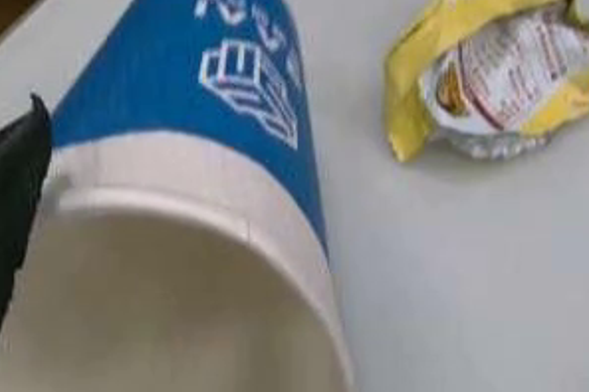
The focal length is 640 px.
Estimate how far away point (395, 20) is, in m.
0.30
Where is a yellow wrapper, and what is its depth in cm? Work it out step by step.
Location: (496, 64)
Opposite edges: (417, 16), (562, 123)
Size in the image = √((562 − 417)² + (123 − 16)²) = 180 px
Actual size ≈ 6.5 cm
Distance from the camera = focal length × actual size / size in the image = 640 × 6.5 / 180 = 23.1 cm
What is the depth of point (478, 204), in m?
0.23
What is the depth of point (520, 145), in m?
0.24
